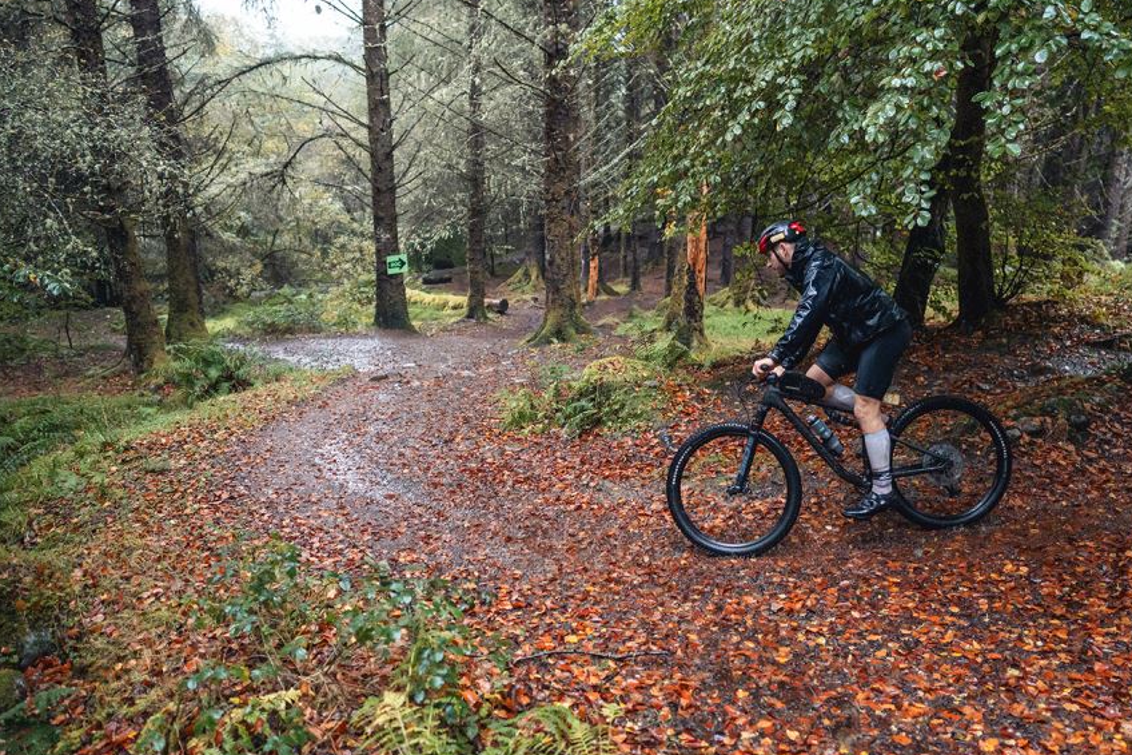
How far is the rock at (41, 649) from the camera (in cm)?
461.3
